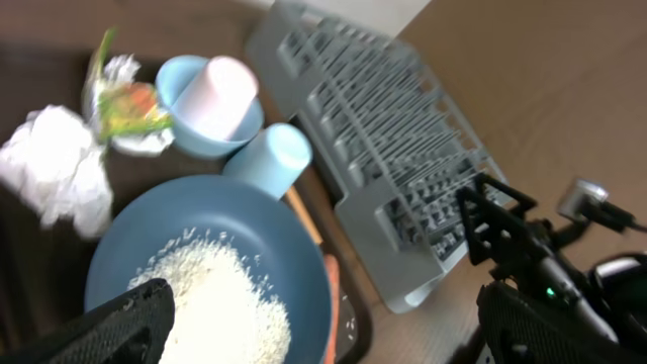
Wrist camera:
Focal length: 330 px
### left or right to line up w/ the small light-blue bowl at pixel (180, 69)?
Left

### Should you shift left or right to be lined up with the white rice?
Left

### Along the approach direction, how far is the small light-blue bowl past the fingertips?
30.3 cm

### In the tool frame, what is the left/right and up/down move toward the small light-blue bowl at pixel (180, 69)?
Left by 15.8 cm and up by 2.7 cm

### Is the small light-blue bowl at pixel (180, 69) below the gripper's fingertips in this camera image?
No

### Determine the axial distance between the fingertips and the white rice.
13.2 cm

